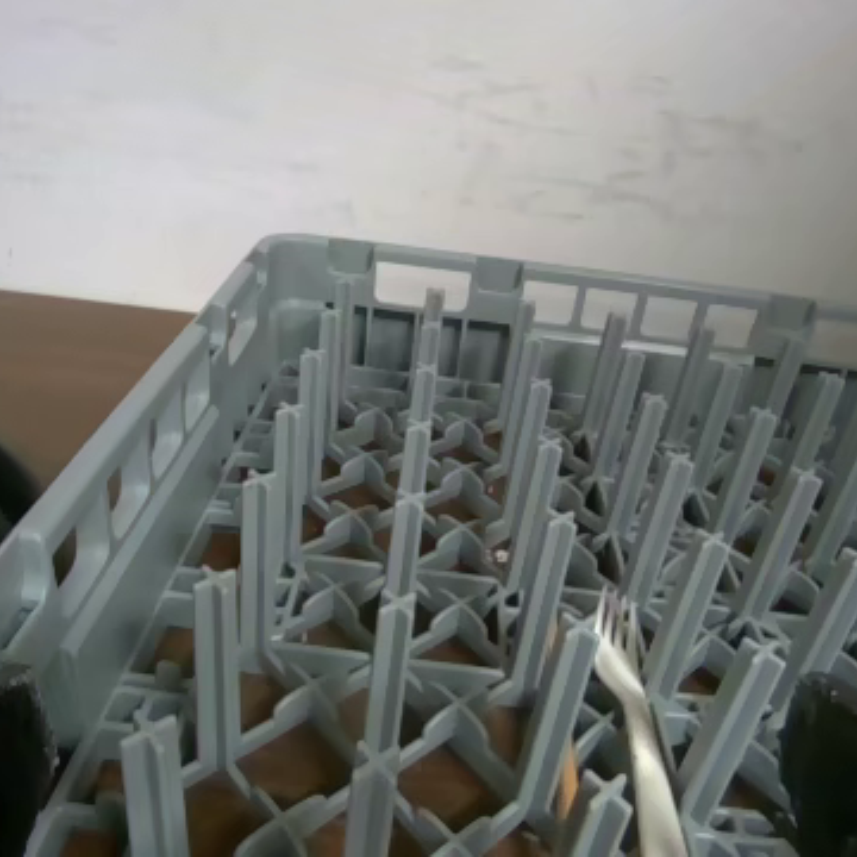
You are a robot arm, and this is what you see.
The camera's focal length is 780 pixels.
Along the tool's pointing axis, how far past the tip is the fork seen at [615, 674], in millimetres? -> 157 mm
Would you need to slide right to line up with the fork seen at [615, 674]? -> yes
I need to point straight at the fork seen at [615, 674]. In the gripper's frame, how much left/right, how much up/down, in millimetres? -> 75 mm right and 137 mm down
